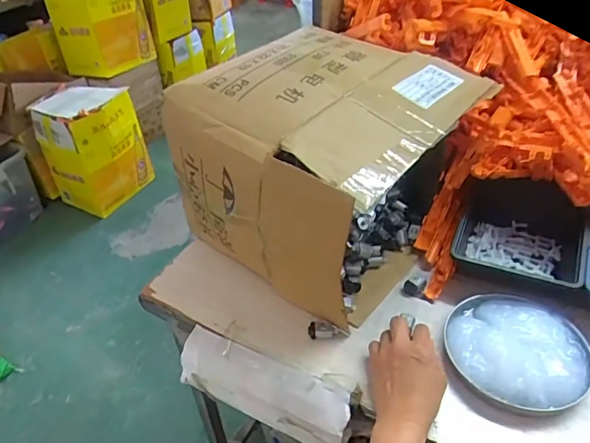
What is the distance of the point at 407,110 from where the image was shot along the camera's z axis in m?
0.524

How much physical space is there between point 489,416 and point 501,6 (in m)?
0.523

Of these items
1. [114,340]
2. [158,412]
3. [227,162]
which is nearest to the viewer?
[227,162]

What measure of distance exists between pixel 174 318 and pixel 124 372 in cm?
83.0

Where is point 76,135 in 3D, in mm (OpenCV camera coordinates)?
(-756, -298, 1610)

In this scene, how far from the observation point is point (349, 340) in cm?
52.9

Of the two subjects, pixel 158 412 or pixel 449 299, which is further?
pixel 158 412

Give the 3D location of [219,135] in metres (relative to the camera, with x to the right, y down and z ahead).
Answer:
(-0.080, -0.091, 0.495)

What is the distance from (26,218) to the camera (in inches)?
71.67

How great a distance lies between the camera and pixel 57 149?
1.690m

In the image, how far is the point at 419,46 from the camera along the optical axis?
600 mm

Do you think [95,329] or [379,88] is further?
[95,329]

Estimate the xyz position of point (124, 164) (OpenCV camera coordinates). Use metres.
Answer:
(-0.664, -0.224, 1.815)

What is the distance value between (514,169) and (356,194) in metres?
0.277

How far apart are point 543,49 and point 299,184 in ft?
1.398

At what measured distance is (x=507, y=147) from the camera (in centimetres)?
58.3

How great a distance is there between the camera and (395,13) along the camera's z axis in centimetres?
62.5

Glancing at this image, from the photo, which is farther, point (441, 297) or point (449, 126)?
point (441, 297)

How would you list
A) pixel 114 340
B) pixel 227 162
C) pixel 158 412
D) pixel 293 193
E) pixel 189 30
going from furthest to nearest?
pixel 189 30
pixel 114 340
pixel 158 412
pixel 227 162
pixel 293 193

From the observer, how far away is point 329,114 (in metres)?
0.503

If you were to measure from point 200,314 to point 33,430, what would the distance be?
35.20 inches

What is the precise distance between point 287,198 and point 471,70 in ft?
1.116

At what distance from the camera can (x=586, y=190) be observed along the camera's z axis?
54.8 centimetres
